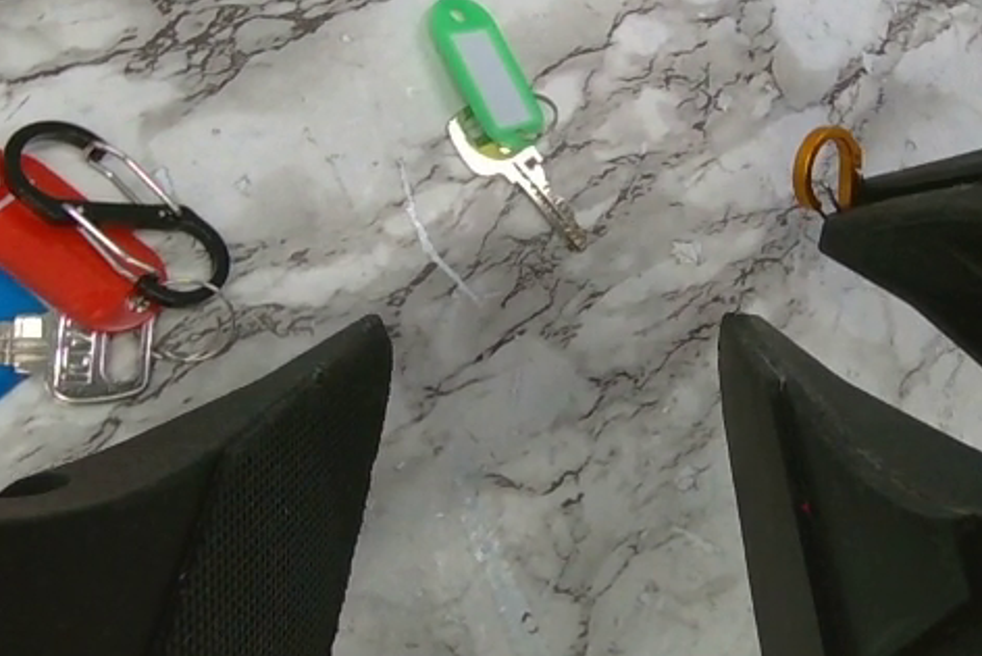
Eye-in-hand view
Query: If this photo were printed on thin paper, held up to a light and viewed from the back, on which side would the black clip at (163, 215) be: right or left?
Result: right
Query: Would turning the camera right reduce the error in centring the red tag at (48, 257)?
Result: no
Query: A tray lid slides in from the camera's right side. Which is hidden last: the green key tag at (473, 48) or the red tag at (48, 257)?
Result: the red tag
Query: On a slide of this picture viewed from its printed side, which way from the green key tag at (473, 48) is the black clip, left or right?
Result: left
